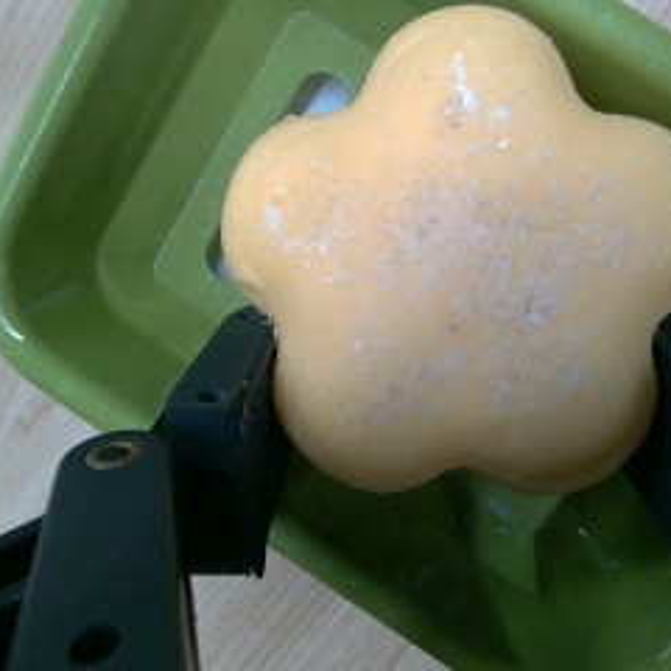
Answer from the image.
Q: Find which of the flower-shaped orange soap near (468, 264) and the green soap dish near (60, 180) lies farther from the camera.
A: The green soap dish
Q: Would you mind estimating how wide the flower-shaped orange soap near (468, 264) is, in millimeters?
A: Approximately 56 millimeters
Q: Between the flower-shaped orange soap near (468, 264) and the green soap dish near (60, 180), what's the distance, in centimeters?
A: Approximately 7.1 centimeters
